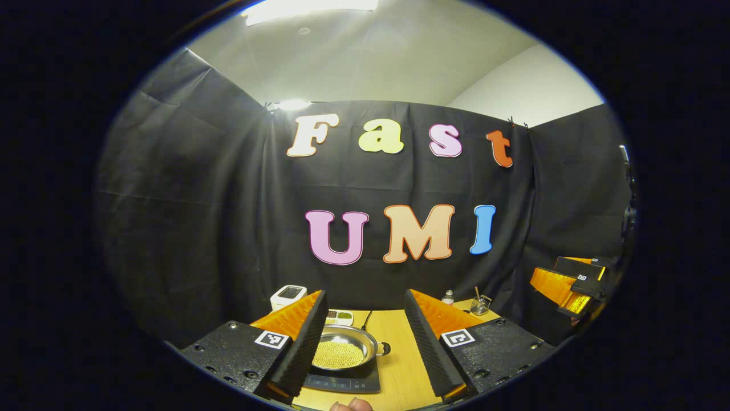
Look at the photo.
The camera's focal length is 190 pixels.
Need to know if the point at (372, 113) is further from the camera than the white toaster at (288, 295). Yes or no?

Yes.

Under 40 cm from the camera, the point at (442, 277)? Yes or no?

No.

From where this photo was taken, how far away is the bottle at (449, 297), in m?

Its depth is about 0.689 m.

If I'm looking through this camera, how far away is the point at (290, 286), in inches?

Maybe 31.0 in.

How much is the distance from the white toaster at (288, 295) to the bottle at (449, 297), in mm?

Around 740 mm, point to point.

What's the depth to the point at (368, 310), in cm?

It's about 86.2 cm away.

